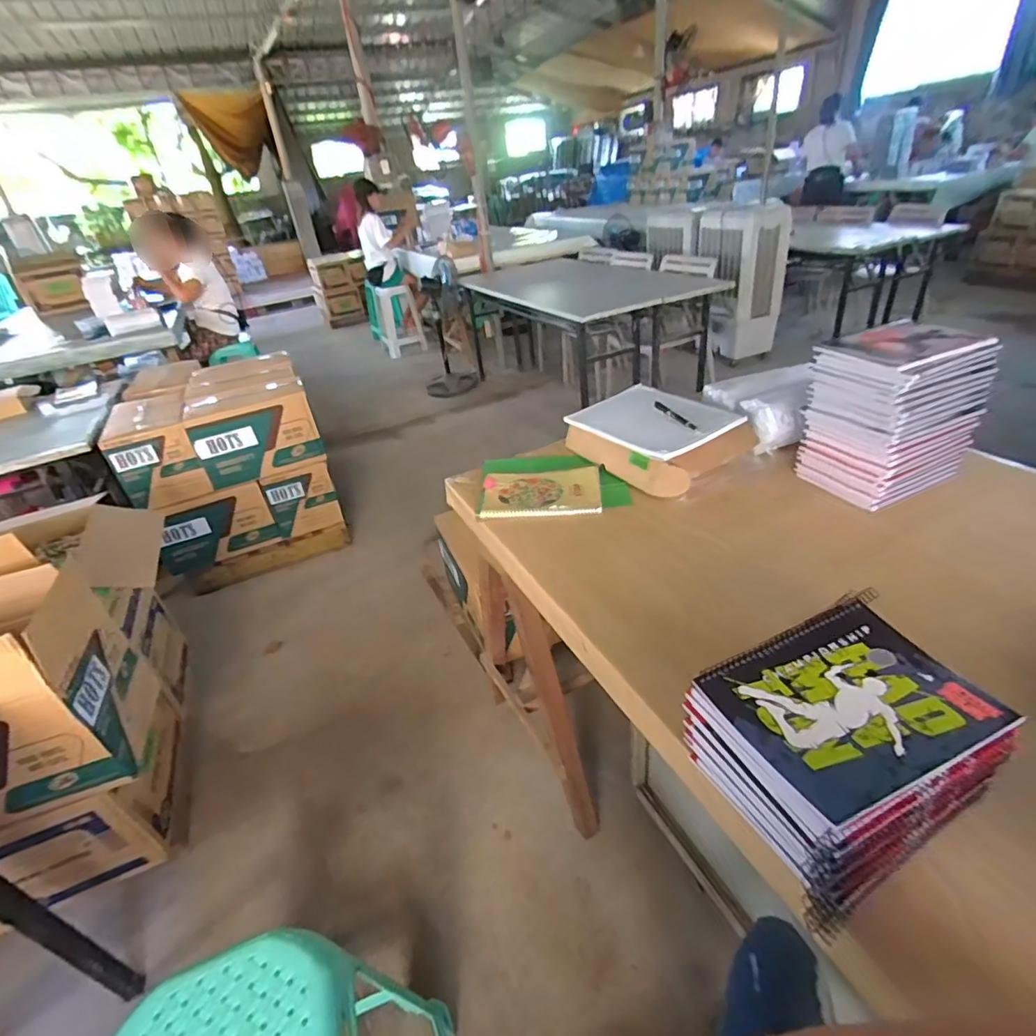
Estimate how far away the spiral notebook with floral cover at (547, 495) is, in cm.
99.0
